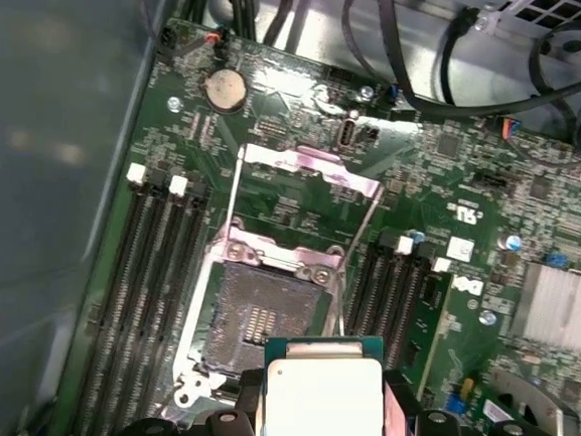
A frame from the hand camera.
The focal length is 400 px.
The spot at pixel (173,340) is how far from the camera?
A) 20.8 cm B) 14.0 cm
A
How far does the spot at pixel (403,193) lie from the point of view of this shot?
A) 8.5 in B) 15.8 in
A
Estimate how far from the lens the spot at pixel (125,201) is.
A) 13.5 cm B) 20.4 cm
B
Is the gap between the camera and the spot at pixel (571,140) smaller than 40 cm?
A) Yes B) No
A
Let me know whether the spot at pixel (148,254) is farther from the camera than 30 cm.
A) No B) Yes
A
